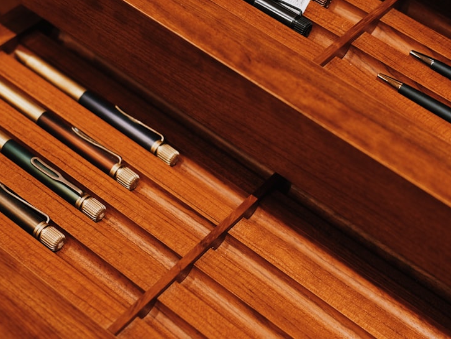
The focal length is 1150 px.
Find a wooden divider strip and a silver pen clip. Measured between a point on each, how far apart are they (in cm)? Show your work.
Wooden divider strip: at (197, 252), depth ≈ 70.0 cm
Silver pen clip: at (23, 201), depth ≈ 71.6 cm
Offset in the image plane ≈ 11.3 cm
Depth offset = 71.6 − 70.0 = 1.6 cm
Total distance = √(offset in the image plane² + depth offset²) = √(11.3² + 1.6²) = 11.4 cm
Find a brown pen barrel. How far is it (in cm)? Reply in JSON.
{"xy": [80, 142], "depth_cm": 75.0}
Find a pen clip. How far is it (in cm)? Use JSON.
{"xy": [279, 0], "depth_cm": 77.8}
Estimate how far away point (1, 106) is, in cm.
76.9
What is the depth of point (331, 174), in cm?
67.4
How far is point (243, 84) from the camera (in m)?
0.68
